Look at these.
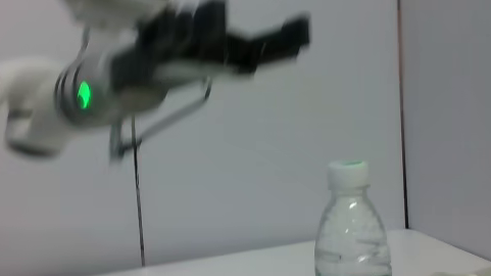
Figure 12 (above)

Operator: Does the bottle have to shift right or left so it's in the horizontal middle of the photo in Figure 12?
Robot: left
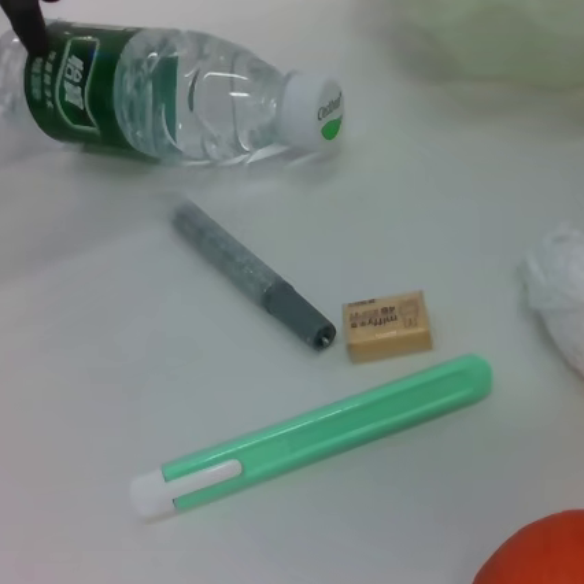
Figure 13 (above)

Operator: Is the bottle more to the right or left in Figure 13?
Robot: left
